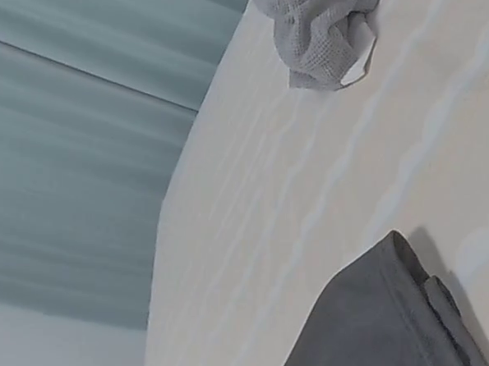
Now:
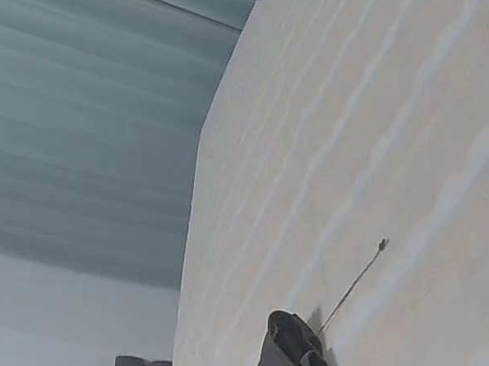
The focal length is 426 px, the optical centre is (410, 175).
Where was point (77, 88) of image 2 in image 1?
[45, 154]
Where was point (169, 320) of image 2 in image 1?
[137, 358]
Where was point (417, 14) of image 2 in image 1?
[261, 340]
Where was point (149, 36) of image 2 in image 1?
[111, 110]
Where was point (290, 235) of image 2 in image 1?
out of view
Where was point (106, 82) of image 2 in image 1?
[72, 150]
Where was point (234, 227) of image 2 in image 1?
out of view
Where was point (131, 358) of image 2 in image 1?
out of view
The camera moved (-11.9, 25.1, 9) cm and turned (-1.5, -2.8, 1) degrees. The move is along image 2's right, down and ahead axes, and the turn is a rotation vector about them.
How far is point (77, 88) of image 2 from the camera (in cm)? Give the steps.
Match in image 1: (45, 154)
Lens distortion: too large to triangulate
Depth ≈ 142.1 cm
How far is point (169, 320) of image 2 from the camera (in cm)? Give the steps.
Match in image 1: (137, 358)
Lens distortion: too large to triangulate
Depth ≈ 214.1 cm
